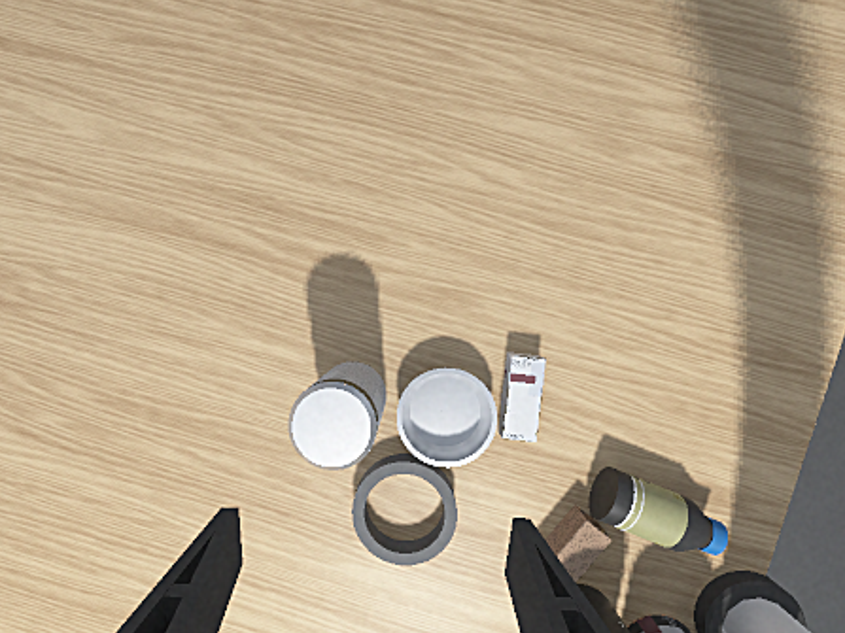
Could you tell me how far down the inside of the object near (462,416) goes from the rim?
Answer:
0.024 m
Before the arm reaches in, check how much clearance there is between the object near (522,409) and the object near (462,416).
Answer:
0.008 m
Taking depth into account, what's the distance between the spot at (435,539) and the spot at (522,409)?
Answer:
0.147 m
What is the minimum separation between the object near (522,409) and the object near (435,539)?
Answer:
0.066 m
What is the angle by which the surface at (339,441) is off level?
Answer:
0°
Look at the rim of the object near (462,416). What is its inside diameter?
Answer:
0.082 m
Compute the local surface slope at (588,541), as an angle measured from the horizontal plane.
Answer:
0°
